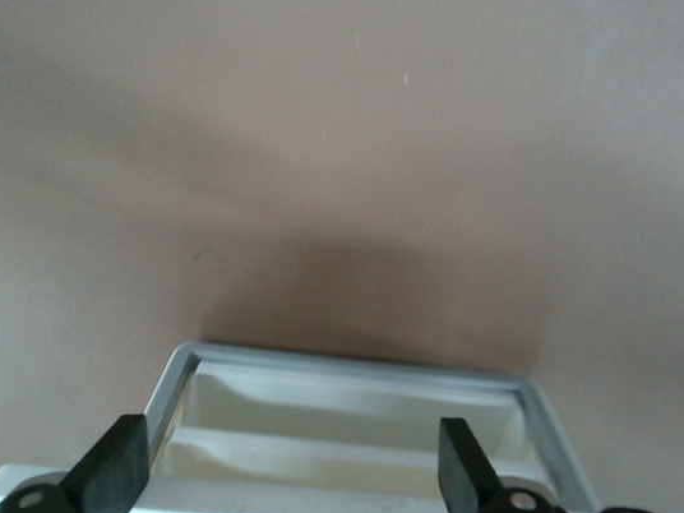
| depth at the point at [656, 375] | 39.7 cm |
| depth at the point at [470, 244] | 34.7 cm |
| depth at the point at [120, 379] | 41.8 cm |
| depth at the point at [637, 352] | 38.7 cm |
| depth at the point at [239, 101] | 30.4 cm |
